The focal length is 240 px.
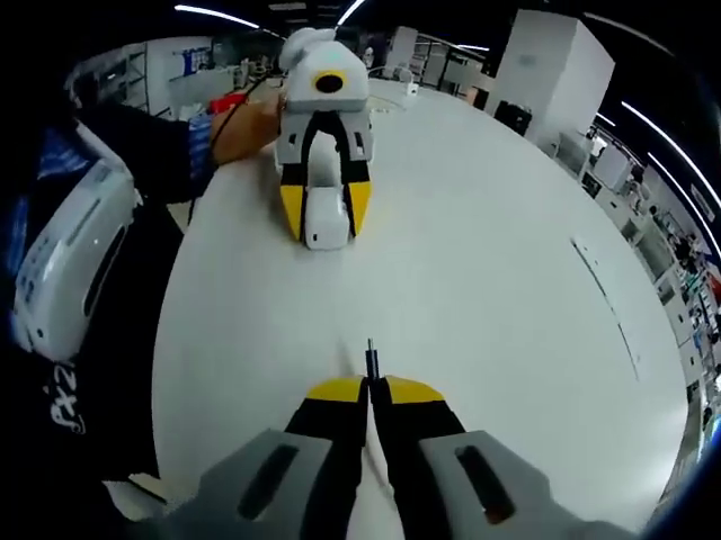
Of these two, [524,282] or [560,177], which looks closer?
[524,282]

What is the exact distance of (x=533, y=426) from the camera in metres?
0.133

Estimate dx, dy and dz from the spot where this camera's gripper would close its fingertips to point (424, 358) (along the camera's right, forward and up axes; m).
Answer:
(0.025, 0.034, -0.006)

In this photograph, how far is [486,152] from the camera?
0.499m

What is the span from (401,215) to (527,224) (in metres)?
0.220

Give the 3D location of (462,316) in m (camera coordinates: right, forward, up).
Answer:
(0.075, 0.189, -0.036)

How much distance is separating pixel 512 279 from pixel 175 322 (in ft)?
1.060

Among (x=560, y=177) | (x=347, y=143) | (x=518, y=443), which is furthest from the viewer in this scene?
(x=560, y=177)

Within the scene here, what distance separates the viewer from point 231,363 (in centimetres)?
13.2

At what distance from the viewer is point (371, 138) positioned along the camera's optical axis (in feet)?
0.669

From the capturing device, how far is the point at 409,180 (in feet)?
1.020

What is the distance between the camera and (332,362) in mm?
149

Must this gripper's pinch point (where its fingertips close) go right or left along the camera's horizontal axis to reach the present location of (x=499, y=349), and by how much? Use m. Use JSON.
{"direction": "right", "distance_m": 0.096}

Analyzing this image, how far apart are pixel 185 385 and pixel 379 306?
161 mm

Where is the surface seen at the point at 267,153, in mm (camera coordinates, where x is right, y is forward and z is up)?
(-164, 307, 187)

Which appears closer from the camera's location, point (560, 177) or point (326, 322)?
point (326, 322)

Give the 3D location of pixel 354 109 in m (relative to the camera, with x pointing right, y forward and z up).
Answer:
(-0.019, 0.192, 0.161)

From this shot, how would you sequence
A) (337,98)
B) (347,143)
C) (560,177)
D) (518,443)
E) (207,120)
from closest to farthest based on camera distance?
(518,443) → (337,98) → (347,143) → (207,120) → (560,177)

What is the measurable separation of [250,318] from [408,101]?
953mm

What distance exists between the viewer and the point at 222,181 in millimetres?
251

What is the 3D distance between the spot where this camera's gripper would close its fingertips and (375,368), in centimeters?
1.0

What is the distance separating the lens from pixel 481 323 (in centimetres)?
18.8

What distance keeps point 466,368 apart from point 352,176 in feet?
0.618

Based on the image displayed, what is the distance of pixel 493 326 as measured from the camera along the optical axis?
18.8 cm

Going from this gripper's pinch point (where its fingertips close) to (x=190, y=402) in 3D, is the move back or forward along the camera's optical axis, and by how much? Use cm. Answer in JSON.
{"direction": "back", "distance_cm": 2.1}

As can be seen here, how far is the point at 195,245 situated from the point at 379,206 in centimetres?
20.1
